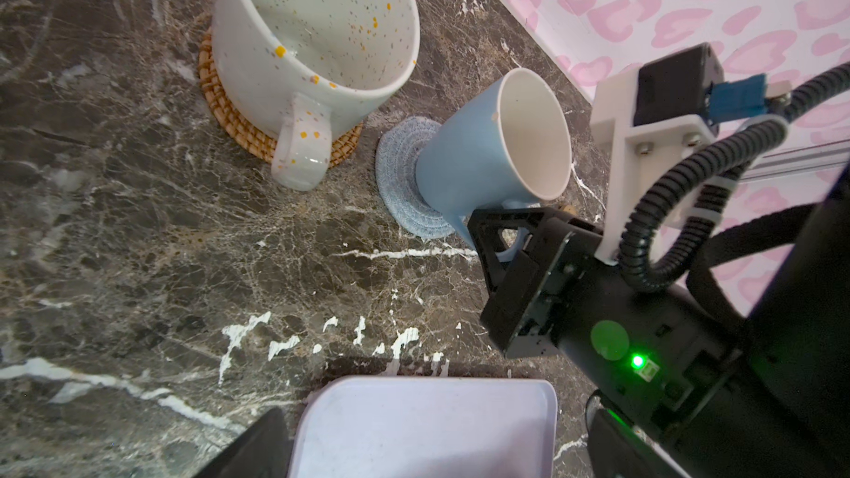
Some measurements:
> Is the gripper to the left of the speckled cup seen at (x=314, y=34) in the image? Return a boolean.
False
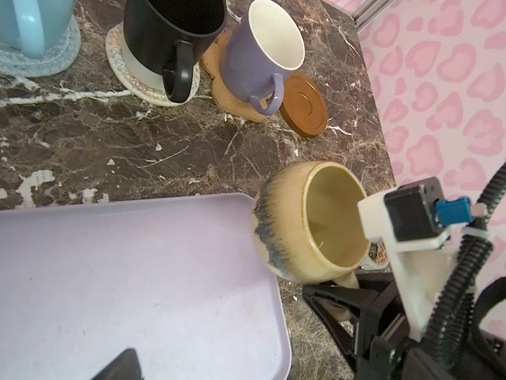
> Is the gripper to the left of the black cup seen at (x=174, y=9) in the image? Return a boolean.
False
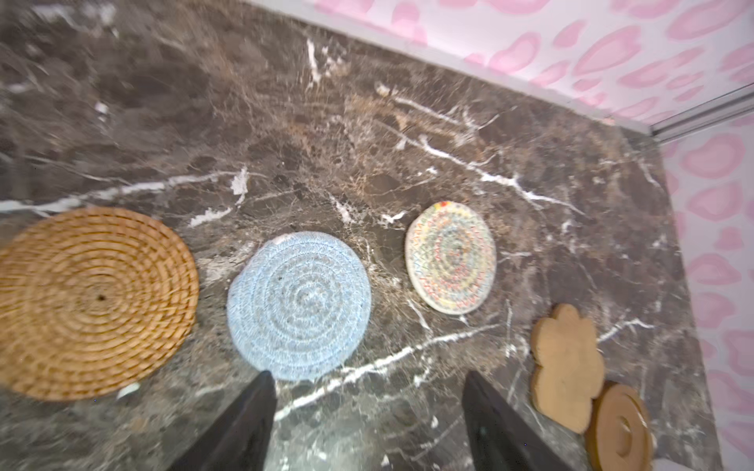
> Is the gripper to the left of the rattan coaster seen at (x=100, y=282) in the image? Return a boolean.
False
